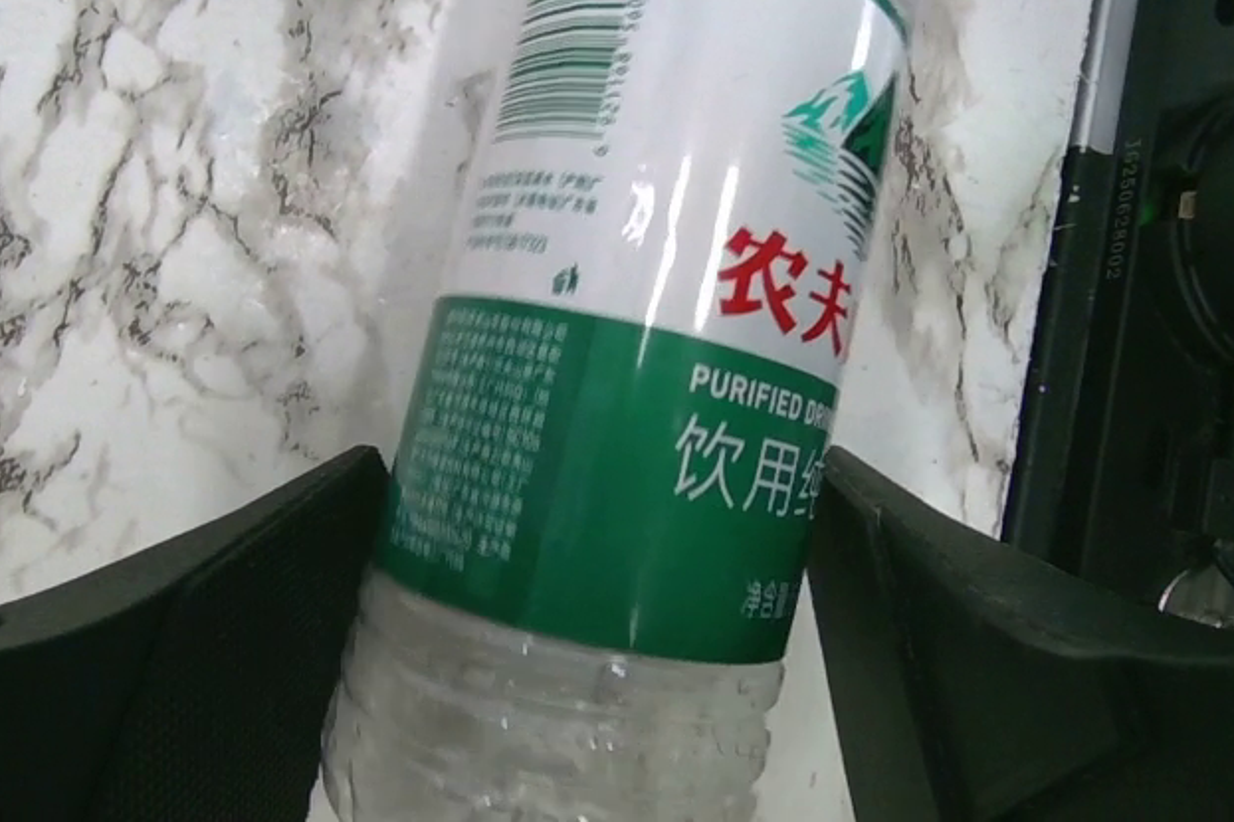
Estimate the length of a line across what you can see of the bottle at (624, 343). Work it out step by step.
Real span ≈ 5.4 cm
Edges: (439, 305), (835, 388)
Apparent span = sqrt((835 - 439)^2 + (388 - 305)^2) = 405 px
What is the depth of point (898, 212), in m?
0.184
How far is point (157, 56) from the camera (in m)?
0.147
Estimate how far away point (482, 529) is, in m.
0.104
